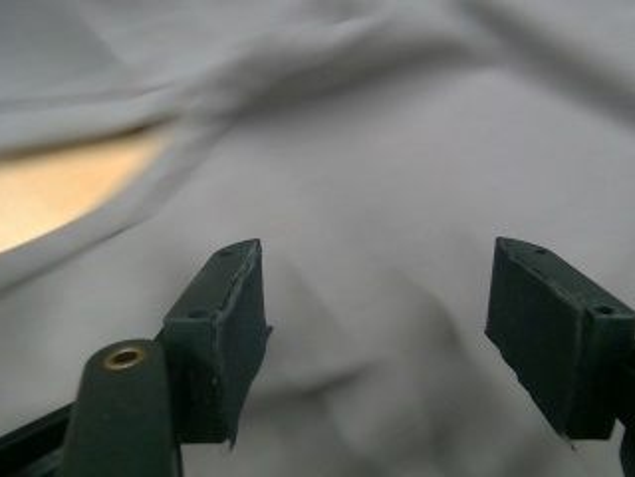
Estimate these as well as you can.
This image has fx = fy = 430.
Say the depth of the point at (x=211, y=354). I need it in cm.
I'd estimate 7.1cm.
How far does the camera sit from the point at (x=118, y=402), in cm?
Close to 5.9cm.
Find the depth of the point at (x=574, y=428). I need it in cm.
Approximately 7.3cm.
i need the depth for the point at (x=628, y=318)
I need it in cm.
Roughly 6.7cm from the viewpoint.
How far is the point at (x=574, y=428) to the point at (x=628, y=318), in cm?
Close to 2.2cm.
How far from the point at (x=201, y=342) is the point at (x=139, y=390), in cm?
The distance is about 1.2cm.
